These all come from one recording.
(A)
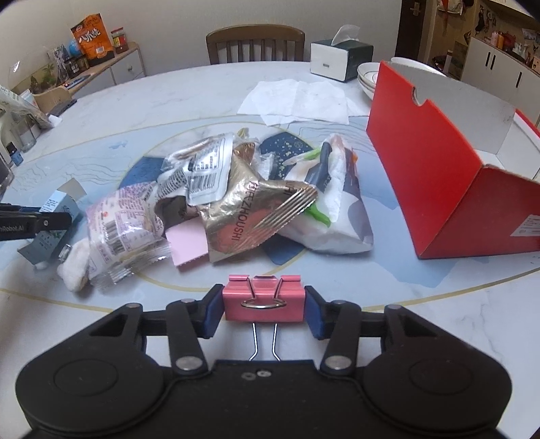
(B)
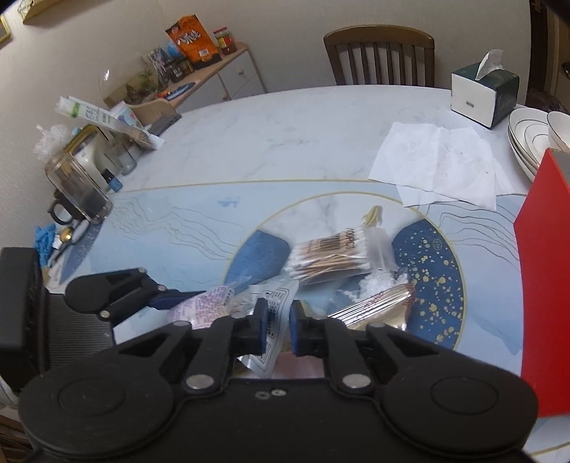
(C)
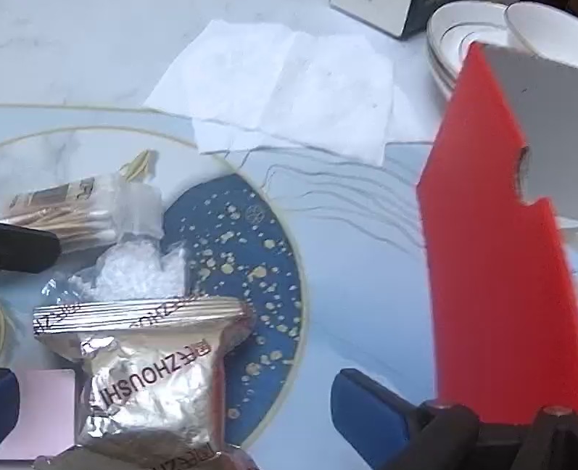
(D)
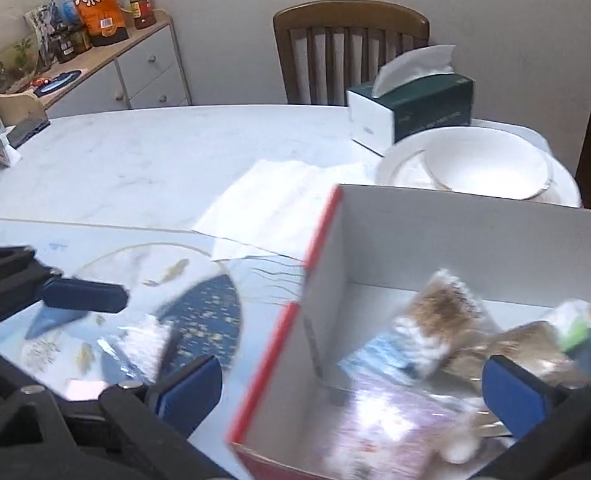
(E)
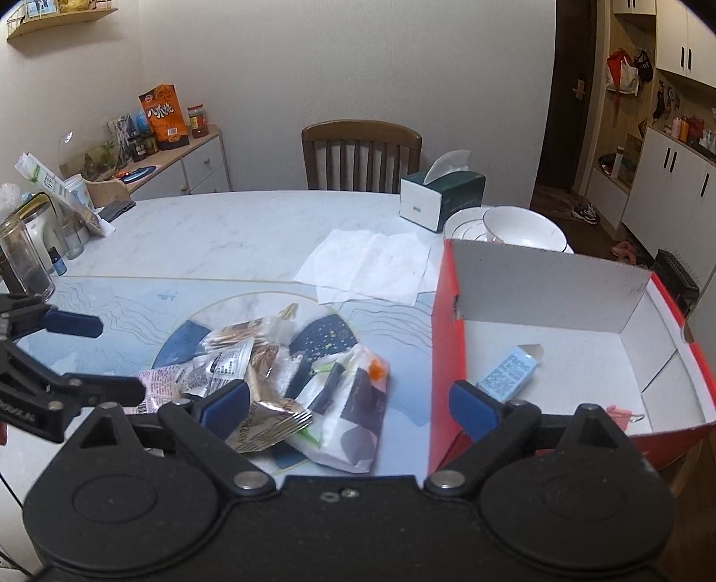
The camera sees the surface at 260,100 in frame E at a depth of 1066mm.
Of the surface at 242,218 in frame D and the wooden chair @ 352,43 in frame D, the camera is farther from the wooden chair @ 352,43 in frame D.
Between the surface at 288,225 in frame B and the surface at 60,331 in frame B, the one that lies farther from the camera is the surface at 288,225 in frame B.
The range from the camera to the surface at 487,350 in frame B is 159mm.
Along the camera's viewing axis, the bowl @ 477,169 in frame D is 389mm out.
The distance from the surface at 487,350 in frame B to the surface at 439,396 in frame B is 192mm.
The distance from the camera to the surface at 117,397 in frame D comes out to 84mm.
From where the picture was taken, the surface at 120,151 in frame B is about 523mm away.
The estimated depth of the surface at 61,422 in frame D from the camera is 71mm.
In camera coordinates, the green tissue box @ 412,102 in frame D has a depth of 490mm.
